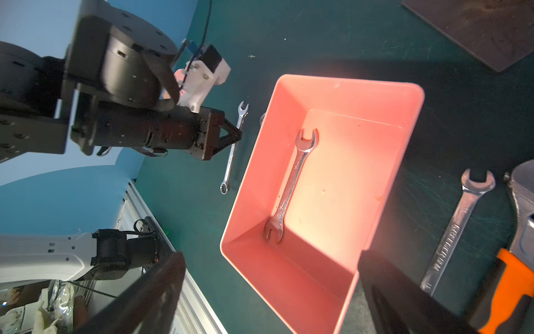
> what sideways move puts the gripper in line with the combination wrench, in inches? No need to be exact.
Probably 7 inches to the right.
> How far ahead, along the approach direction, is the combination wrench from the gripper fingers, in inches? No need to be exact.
Roughly 3 inches ahead of the tips.
